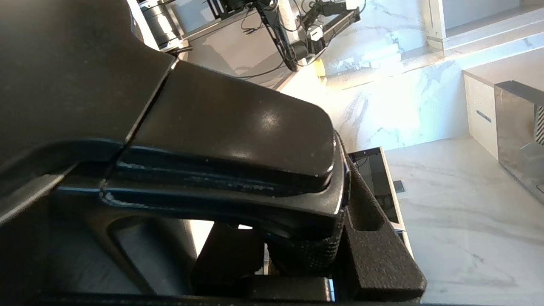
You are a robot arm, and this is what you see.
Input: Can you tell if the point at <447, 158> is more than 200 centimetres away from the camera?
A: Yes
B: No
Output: B
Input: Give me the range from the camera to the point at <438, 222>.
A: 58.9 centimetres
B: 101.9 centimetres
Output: B
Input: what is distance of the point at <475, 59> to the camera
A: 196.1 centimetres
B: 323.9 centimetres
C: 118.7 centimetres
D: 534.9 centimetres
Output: C
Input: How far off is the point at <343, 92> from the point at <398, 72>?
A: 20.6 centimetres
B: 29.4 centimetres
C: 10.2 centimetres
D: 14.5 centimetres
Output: B
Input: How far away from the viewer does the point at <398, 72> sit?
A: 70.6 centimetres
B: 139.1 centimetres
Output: B
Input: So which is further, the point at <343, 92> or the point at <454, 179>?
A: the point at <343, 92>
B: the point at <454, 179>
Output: A
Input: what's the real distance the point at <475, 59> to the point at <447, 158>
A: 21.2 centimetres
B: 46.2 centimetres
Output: B
